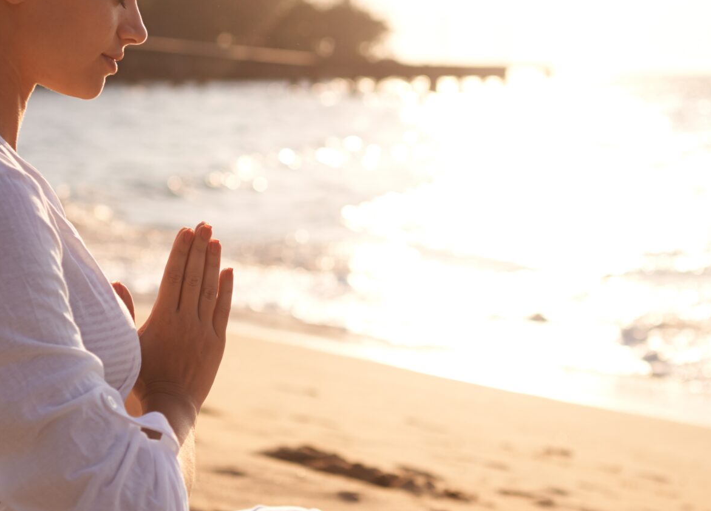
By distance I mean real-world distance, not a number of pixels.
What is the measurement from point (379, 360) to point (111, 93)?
43870 mm

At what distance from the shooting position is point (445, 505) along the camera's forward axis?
4410 mm

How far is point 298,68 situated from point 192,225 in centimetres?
5192

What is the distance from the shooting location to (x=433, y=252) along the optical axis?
13473mm

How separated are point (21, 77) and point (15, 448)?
2.03ft

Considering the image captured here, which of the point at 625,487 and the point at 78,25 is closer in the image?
the point at 78,25

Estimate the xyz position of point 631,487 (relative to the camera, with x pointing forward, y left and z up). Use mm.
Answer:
(5290, -1235, -1040)

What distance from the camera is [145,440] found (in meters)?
1.54

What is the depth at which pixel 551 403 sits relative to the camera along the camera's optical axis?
23.5 ft

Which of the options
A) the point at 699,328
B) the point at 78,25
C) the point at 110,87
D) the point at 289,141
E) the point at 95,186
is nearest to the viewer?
the point at 78,25

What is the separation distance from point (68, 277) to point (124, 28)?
417mm

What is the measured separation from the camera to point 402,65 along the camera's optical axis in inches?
2948

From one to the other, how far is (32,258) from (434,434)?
14.9 feet

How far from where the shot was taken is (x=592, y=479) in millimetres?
5326

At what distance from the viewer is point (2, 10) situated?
5.84 feet

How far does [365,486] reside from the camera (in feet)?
14.8

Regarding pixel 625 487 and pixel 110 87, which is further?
pixel 110 87

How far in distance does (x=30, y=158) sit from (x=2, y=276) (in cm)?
2227

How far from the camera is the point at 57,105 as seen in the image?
42.8 metres

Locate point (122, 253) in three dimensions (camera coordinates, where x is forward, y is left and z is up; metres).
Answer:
(12.28, 2.35, 0.01)

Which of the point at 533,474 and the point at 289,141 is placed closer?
the point at 533,474

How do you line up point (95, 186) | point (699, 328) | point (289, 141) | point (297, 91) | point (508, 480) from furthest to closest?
point (297, 91) > point (289, 141) > point (95, 186) > point (699, 328) > point (508, 480)

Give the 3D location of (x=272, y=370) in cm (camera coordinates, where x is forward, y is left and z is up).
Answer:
(722, 49, -69)
